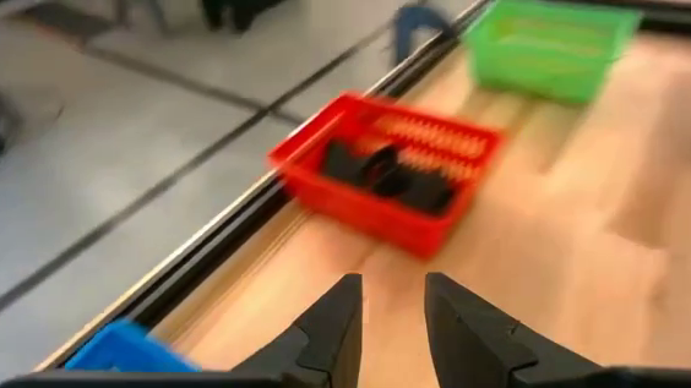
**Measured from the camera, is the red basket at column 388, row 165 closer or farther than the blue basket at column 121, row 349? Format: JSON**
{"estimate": "farther"}

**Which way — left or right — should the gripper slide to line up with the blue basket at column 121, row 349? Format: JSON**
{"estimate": "left"}

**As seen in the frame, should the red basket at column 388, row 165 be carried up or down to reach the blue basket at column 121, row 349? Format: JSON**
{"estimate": "down"}

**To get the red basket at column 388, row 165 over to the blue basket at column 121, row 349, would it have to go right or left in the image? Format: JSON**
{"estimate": "left"}

